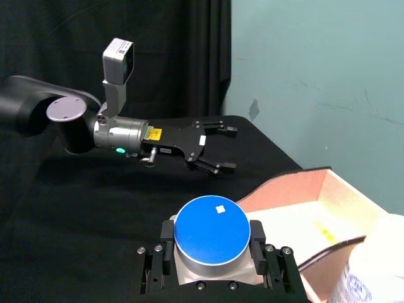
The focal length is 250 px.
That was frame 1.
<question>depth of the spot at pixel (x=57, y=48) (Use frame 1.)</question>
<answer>30.8 in</answer>
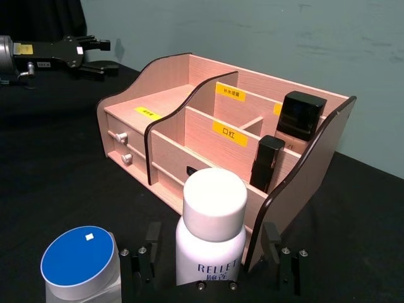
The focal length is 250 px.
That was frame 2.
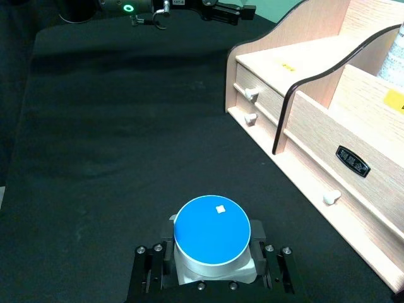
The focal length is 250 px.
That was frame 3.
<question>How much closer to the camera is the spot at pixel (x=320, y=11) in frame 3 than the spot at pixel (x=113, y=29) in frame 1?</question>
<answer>19.8 in</answer>
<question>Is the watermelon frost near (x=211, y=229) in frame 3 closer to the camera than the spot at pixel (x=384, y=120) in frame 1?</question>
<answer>yes</answer>
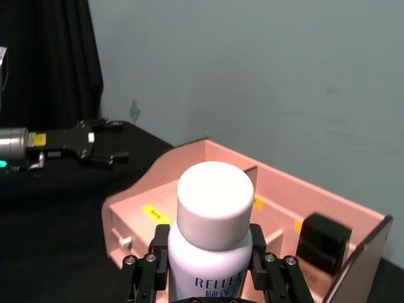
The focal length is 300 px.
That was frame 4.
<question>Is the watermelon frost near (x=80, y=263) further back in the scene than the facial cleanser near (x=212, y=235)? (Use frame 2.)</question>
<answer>yes</answer>
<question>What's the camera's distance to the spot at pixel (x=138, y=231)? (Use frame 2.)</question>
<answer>11.2 in</answer>
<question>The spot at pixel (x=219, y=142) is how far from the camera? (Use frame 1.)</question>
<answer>27.6 in</answer>
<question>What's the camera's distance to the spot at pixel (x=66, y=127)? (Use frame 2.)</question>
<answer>18.6 in</answer>
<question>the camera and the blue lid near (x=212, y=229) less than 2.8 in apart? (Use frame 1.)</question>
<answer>no</answer>
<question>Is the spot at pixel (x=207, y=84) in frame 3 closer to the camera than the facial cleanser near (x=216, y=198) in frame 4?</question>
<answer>no</answer>
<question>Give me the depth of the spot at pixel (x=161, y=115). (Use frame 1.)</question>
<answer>40.0 in</answer>
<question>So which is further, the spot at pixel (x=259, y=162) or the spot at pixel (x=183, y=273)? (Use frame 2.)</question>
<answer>the spot at pixel (x=259, y=162)</answer>
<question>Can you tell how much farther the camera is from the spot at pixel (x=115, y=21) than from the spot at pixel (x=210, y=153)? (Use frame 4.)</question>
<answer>16.3 in</answer>
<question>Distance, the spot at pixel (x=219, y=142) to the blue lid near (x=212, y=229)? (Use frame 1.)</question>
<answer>22.1 in</answer>
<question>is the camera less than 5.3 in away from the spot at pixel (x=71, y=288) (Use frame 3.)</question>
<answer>no</answer>
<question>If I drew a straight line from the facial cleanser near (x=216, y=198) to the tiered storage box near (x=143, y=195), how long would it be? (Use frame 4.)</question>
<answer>12.7 in</answer>
